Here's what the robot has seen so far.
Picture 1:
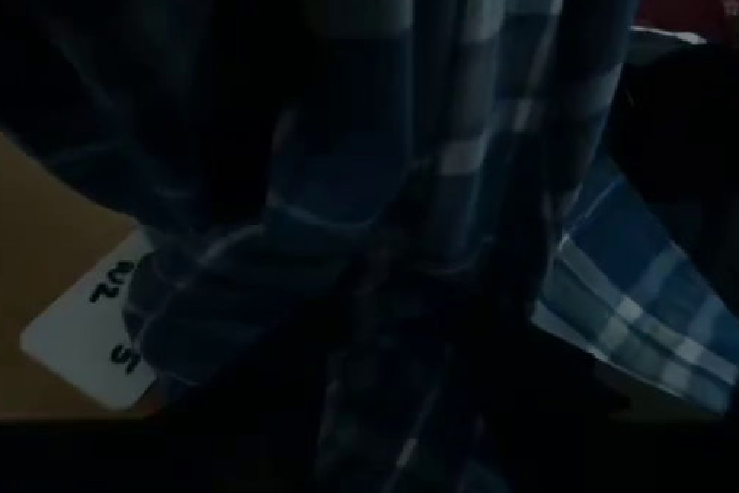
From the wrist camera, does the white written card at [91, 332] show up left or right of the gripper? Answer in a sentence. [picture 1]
Relative to the end effector, the white written card at [91, 332] falls on the left.
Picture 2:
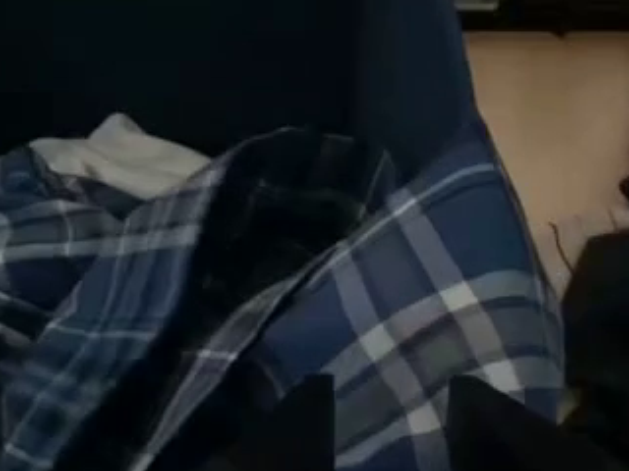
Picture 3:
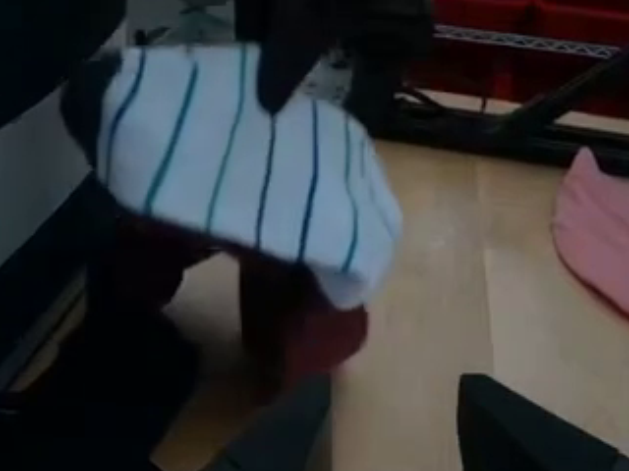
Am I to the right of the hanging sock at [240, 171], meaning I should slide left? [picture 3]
yes
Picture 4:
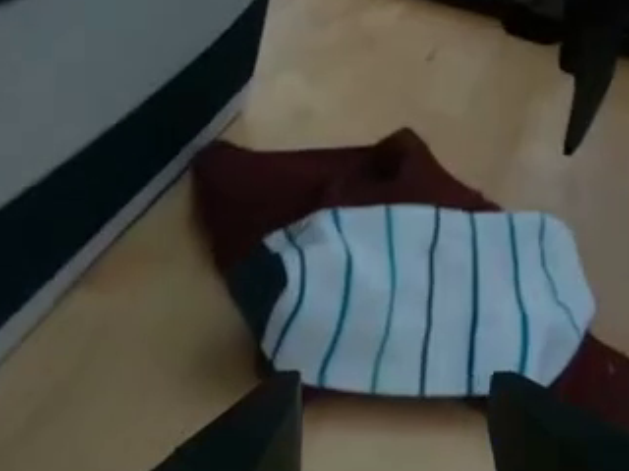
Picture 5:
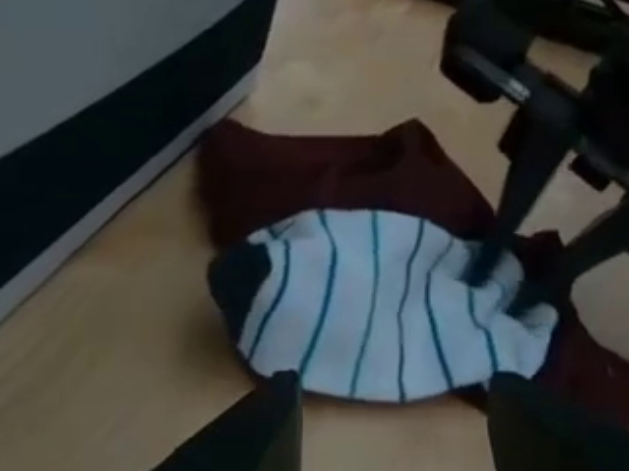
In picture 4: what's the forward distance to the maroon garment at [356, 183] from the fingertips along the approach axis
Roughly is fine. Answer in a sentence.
Only counting the approach direction, the maroon garment at [356, 183] is forward of the fingertip plane by 9in.
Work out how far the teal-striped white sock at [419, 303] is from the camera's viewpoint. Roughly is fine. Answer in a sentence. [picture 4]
The teal-striped white sock at [419, 303] is at a depth of 10in.
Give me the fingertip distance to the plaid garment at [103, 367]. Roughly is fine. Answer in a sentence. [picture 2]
From the end effector fingertips to the plaid garment at [103, 367] it is 4in.
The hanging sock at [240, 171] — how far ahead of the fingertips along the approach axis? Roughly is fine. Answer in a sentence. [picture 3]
The forward offset of the hanging sock at [240, 171] from the gripper's fingertips along the approach axis is 5in.
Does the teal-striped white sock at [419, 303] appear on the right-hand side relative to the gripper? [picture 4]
yes
